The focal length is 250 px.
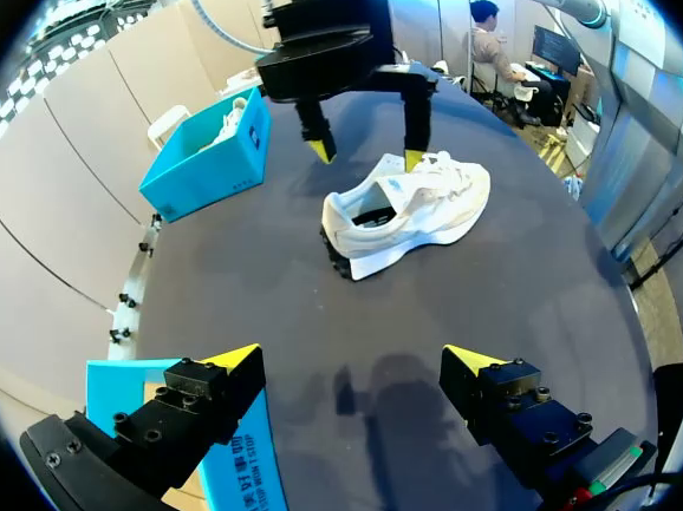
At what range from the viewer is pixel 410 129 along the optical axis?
192 millimetres

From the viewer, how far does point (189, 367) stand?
0.230ft

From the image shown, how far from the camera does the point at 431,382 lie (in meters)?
0.263

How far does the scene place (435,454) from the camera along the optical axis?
0.694ft

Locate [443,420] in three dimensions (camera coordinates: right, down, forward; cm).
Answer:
(12.0, 19.9, 23.3)

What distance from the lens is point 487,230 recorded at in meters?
0.352

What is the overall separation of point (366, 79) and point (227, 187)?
489 mm

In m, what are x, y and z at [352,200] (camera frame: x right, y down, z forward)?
(0.015, -0.077, 0.340)

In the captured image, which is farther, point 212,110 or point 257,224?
point 212,110

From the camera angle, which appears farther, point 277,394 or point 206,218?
point 206,218

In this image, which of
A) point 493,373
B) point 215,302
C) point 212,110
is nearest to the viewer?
point 493,373

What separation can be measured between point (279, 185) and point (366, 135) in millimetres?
242

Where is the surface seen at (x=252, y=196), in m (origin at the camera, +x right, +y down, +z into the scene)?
(-0.197, -0.129, 0.517)

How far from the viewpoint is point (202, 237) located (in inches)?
19.18

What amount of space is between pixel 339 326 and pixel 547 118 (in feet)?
9.125

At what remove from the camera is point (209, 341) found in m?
0.354

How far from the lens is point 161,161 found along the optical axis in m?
0.537

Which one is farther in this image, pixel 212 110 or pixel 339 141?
pixel 212 110

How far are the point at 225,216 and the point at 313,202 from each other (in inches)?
8.24

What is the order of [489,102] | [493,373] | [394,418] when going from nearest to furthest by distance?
1. [493,373]
2. [394,418]
3. [489,102]

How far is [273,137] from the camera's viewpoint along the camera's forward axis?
64.6 cm

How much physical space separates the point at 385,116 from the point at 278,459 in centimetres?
75.9

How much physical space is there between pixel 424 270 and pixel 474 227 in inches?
4.64
